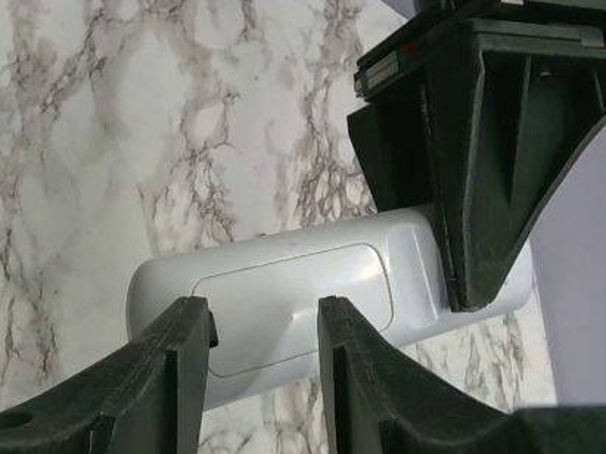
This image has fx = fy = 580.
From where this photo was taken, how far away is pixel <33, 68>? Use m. 0.370 metres
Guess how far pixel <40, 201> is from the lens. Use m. 0.345 metres
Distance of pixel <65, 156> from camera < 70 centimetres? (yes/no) Yes
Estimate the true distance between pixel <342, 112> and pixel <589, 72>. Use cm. 39.5 centimetres
